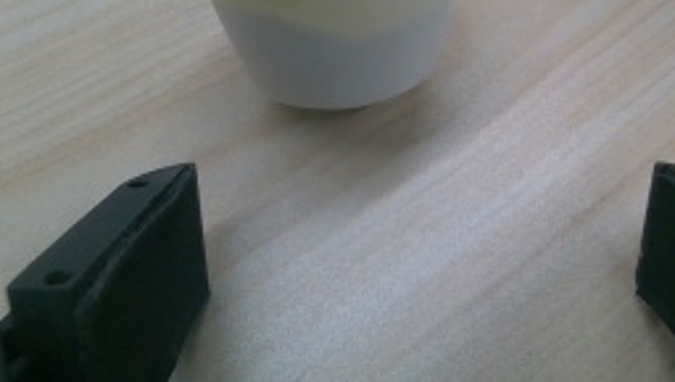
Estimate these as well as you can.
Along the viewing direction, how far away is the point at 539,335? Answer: 10.1 cm
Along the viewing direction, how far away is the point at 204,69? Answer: 13.0 cm
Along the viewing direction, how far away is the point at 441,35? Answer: 11.2 cm
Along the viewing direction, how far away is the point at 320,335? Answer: 10.3 cm
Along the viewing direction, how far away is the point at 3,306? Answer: 10.8 cm
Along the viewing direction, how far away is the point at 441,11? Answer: 10.5 cm
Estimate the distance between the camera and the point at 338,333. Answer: 10.3 cm
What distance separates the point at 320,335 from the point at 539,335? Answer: 3.9 cm
